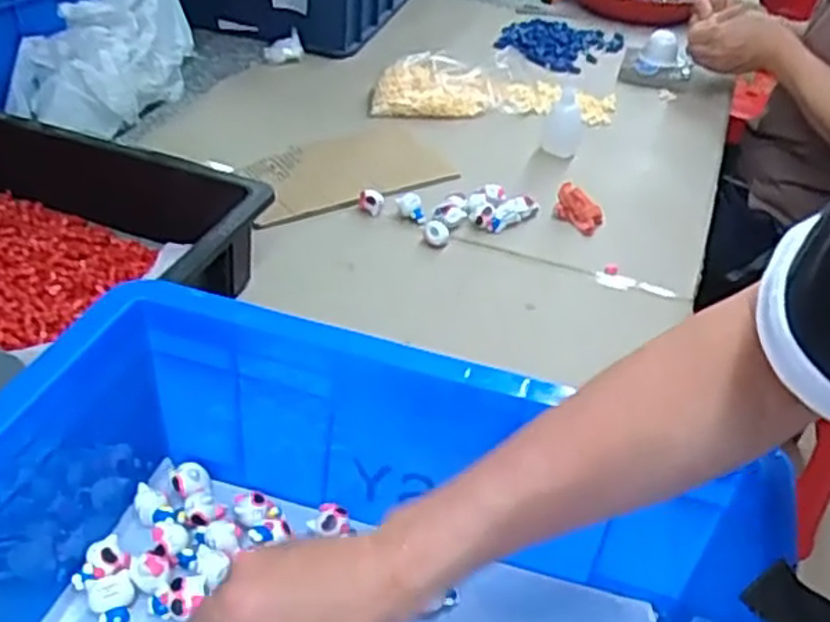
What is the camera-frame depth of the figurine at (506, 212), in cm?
87.9
